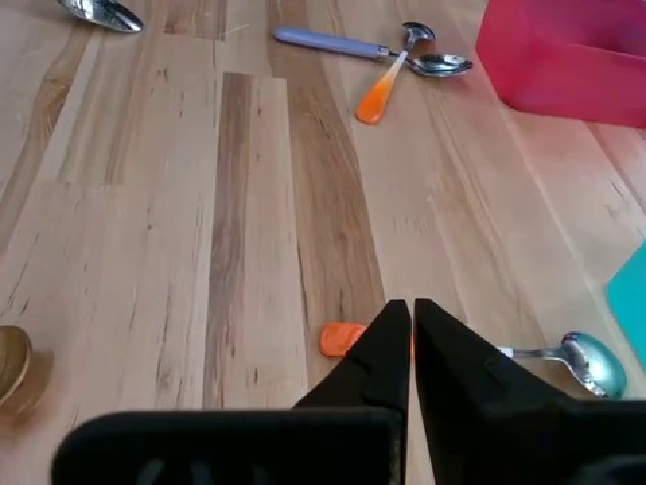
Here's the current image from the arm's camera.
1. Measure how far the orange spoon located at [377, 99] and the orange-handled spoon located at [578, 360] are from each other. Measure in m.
Looks like 0.222 m.
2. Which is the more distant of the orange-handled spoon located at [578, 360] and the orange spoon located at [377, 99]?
The orange spoon, it's more distant.
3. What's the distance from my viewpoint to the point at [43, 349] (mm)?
Its depth is about 189 mm.
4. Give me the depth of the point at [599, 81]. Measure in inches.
Around 13.1 in.
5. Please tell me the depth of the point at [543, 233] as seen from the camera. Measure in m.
It's 0.278 m away.
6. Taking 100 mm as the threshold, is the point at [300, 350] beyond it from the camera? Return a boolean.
true
